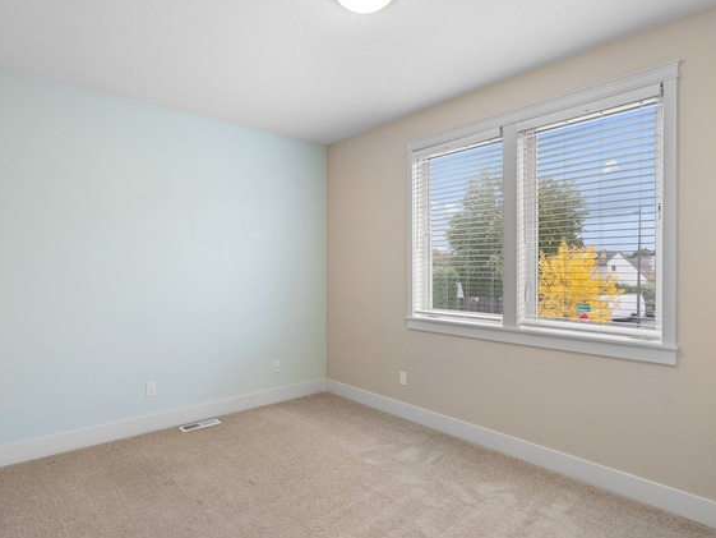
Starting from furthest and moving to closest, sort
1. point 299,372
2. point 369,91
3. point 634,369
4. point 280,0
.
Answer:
point 299,372 > point 369,91 > point 634,369 > point 280,0

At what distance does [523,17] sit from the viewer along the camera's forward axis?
2309mm

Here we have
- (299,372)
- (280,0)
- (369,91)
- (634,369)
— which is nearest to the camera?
(280,0)

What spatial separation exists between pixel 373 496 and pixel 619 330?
5.67ft

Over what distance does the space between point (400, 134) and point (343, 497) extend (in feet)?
9.42

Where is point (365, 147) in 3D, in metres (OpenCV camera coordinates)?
(0.07, -1.18, 4.21)

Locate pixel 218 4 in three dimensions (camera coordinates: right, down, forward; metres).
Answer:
(-0.70, -1.32, 2.13)

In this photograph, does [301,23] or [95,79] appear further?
[95,79]

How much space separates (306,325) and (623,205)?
2.99 metres

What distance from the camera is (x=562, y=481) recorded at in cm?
274

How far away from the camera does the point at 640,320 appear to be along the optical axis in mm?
2572

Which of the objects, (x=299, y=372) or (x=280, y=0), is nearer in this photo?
(x=280, y=0)

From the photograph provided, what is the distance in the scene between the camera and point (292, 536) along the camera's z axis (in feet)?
7.11

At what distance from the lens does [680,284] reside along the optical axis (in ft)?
7.77

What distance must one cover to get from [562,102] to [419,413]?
2.56 metres

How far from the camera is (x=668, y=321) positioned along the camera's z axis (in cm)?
241

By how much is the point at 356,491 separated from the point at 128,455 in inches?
64.7

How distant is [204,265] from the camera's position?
3765 mm

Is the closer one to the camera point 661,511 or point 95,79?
point 661,511

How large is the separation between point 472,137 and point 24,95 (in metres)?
3.16

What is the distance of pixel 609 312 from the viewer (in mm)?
2686

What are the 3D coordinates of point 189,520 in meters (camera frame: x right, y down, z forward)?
(-0.89, 1.32, 2.28)

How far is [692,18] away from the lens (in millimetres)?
2303
